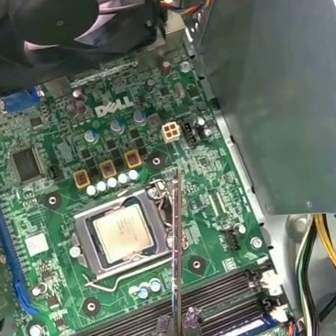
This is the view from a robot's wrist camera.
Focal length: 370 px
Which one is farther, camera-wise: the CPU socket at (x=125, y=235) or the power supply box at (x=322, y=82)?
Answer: the CPU socket
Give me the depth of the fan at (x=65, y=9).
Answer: 15.0 centimeters
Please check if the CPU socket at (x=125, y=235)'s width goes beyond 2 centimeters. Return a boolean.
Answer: true
